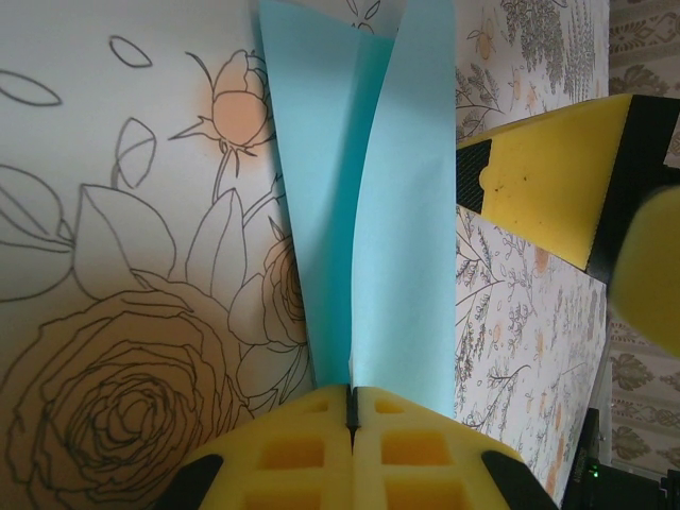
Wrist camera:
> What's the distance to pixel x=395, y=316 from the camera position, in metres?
0.108 metres
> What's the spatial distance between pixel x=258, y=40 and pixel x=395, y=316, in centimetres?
7.0 centimetres
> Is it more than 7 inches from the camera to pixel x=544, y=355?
Yes
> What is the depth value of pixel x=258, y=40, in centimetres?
7.9 centimetres
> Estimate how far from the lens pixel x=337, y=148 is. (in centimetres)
9.4 centimetres
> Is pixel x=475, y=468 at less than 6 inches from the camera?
Yes
